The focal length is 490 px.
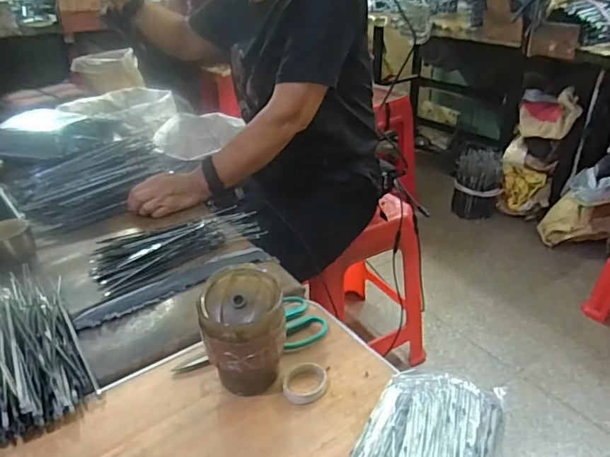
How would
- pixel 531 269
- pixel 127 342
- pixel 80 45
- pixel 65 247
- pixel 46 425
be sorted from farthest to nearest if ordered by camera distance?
pixel 80 45 > pixel 531 269 > pixel 65 247 > pixel 127 342 > pixel 46 425

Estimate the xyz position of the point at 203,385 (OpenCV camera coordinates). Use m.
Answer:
(-0.111, 0.171, 0.530)

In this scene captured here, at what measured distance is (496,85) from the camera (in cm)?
222.5

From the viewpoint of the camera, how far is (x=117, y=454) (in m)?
0.46

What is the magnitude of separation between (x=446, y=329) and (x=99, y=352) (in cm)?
115.5

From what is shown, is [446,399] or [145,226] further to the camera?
[145,226]

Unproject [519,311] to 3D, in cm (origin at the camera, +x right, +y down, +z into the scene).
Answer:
(69.0, 26.8, 156.5)

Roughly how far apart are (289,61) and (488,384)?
1.00 metres

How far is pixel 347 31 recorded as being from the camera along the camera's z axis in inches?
32.71

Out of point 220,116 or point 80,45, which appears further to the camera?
point 80,45

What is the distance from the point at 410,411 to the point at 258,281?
0.631 feet

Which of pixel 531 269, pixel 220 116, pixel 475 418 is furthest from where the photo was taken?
pixel 531 269

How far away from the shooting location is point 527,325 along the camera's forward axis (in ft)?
4.92

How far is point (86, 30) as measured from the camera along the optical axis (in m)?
2.51

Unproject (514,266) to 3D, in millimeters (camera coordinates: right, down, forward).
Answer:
(779, 141, 1809)

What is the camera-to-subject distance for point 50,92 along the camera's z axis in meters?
2.23

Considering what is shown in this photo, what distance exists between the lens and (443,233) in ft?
6.71

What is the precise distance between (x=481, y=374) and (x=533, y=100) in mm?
1262

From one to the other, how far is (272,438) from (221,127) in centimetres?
126.6

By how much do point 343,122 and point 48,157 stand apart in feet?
2.05

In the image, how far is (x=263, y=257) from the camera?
71.9 cm

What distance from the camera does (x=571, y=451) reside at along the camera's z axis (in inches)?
44.70

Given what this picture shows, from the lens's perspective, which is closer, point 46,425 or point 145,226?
point 46,425
